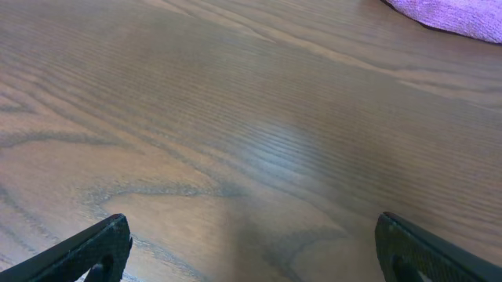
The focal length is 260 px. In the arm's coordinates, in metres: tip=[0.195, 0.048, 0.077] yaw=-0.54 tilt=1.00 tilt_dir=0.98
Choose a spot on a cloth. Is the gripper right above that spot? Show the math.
Cloth: at (469, 18)
Where the gripper would land: (238, 263)
Error right in the picture ≈ 0.272 m
Error up in the picture ≈ 0.270 m
Picture right, in the arm's axes = (cos(yaw), sin(yaw)) = (cos(-0.54), sin(-0.54)) = (0.858, -0.514)
Picture up, in the arm's axes = (-sin(yaw), cos(yaw)) = (0.514, 0.858)
Move = error right * picture right + error up * picture up = 0.272 * (0.858, -0.514) + 0.270 * (0.514, 0.858) = (0.372, 0.092) m
New position = tip + move = (0.195, 0.048) + (0.372, 0.092) = (0.567, 0.140) m
Length of the move = sqrt(0.372^2 + 0.092^2) = 0.383 m
Lined up (within 0.02 m)? 0.383 >= 0.02, so no
